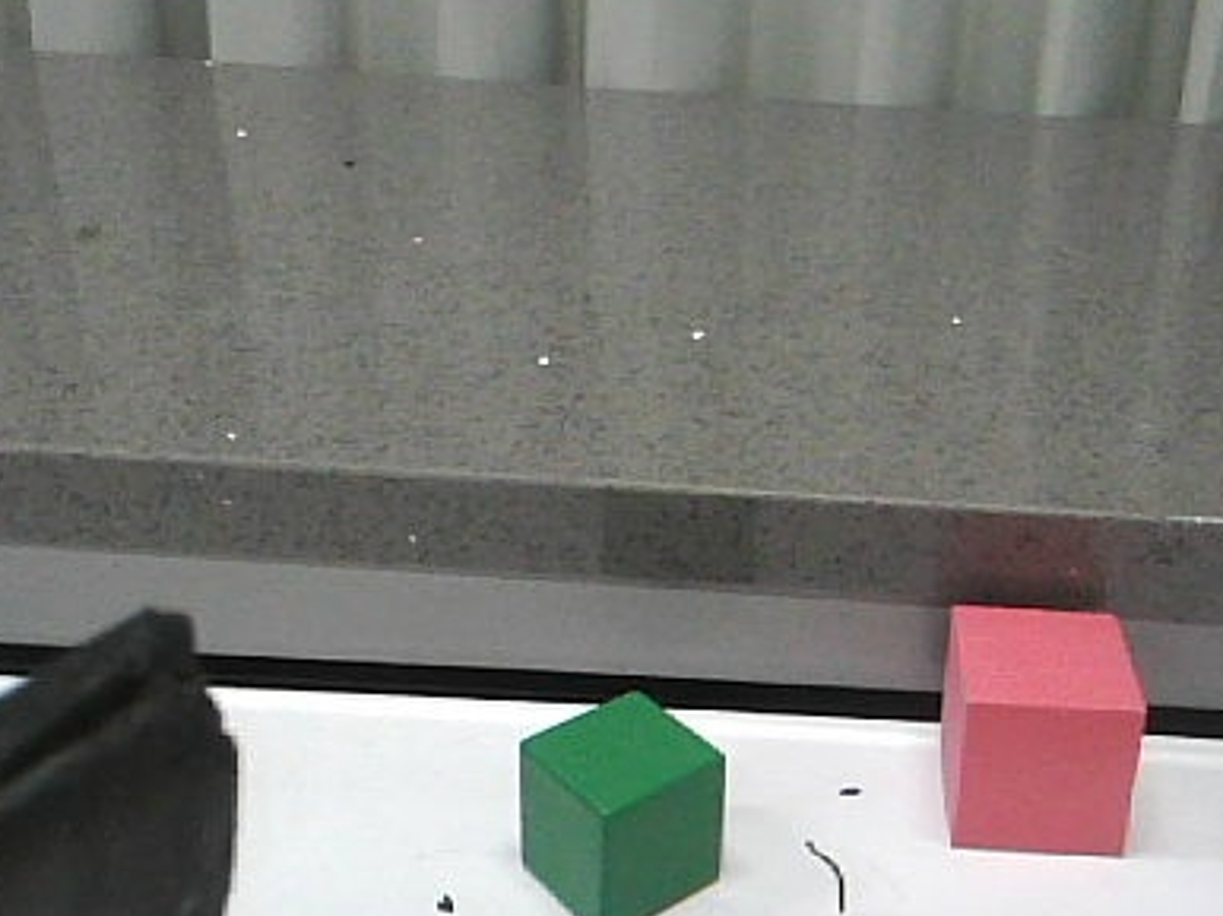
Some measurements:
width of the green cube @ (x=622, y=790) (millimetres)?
74
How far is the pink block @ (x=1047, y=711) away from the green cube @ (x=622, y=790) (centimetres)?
14.0
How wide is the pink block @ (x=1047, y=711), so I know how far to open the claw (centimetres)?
6.8
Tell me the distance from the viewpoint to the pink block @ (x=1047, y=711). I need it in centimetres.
50.9
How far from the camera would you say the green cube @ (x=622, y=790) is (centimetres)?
47.5
